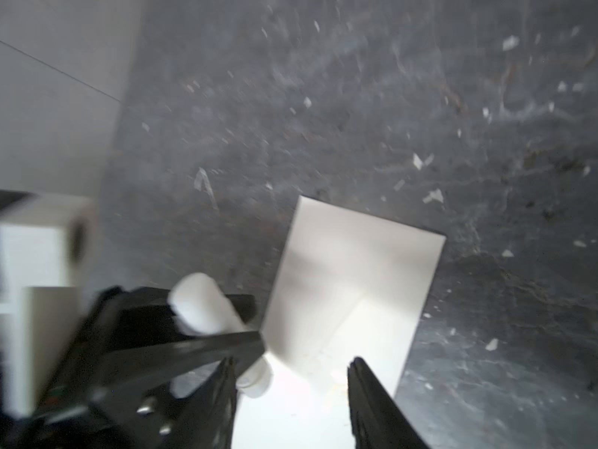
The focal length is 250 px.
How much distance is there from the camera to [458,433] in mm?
136

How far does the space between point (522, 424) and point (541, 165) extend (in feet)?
0.394

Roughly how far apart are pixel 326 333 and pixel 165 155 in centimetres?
32.7

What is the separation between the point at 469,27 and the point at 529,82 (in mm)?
51

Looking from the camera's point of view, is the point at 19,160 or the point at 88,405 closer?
the point at 88,405

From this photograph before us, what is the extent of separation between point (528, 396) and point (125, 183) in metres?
0.536

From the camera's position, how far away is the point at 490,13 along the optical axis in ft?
0.512

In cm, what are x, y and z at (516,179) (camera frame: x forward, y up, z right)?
(13.8, 2.3, 11.7)

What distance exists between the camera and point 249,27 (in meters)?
0.290

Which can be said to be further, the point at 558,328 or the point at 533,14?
the point at 533,14

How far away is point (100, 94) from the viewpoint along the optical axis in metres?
0.541

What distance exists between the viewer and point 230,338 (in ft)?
0.455

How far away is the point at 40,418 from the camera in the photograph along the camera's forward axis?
108 millimetres

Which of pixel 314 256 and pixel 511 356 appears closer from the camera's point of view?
pixel 511 356

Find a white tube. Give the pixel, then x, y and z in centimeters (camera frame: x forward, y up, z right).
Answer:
[202, 307], at (13.2, -4.1, -5.1)

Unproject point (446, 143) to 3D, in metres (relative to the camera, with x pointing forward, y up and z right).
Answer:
(0.159, 0.048, 0.092)

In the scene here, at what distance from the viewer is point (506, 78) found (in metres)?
0.147

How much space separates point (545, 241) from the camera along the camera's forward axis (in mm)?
128
